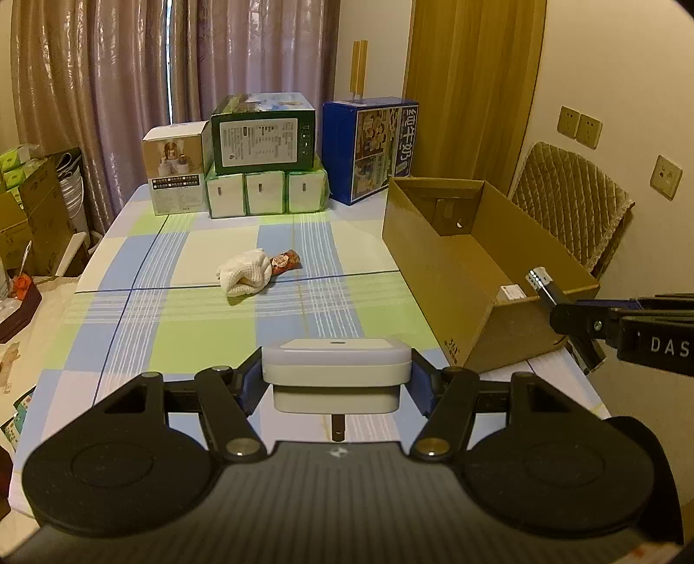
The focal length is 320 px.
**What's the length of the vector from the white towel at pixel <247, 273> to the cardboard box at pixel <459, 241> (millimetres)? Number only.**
427

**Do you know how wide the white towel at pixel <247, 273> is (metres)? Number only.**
0.062

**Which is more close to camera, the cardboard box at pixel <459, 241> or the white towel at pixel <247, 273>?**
white towel

